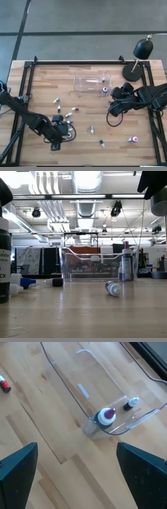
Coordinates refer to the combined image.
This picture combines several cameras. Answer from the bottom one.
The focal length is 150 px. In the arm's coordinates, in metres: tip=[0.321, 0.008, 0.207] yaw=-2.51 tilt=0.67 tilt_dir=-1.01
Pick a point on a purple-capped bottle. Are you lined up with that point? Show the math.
Purple-capped bottle: at (105, 415)
Spot straight below the gripper: (65, 465)
Offset right in the picture ≈ 0.061 m
Offset up in the picture ≈ 0.076 m
Picture right, in the arm's axes = (cos(yaw), sin(yaw)) = (cos(-2.51), sin(-2.51)) = (-0.807, -0.590)
Picture up, in the arm's axes = (-sin(yaw), cos(yaw)) = (0.590, -0.807)
Move = offset right · picture right + offset up · picture up = 0.061 · (-0.807, -0.590) + 0.076 · (0.590, -0.807) = (-0.004, -0.097) m
Target = tip + move = (0.321, 0.008) + (-0.004, -0.097) = (0.317, -0.089) m
Length of the move = √((-0.004)² + (-0.097)²) = 0.097 m
Lined up (within 0.02 m)? 0.097 ≥ 0.02, so no
